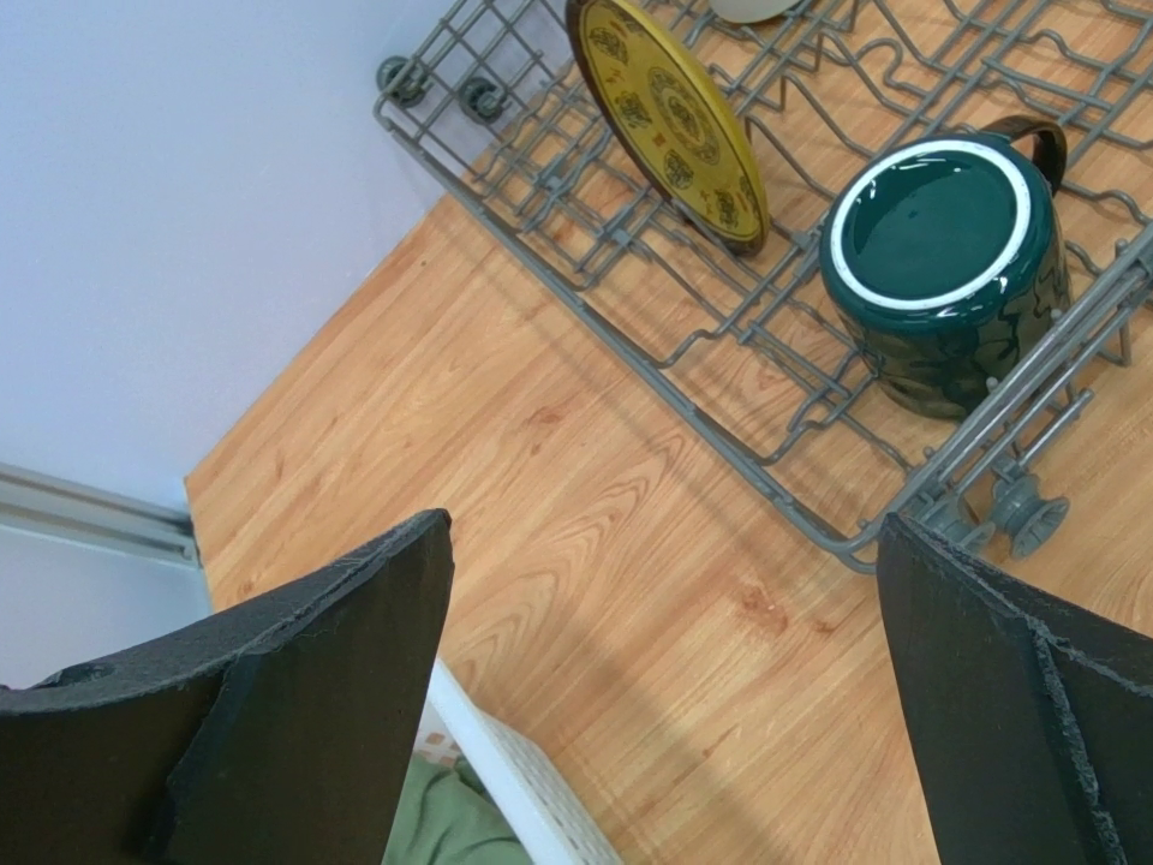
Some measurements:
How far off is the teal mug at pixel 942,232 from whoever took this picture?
0.274 m
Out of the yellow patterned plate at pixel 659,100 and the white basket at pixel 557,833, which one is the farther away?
the yellow patterned plate
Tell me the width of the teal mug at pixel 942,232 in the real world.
0.084 m
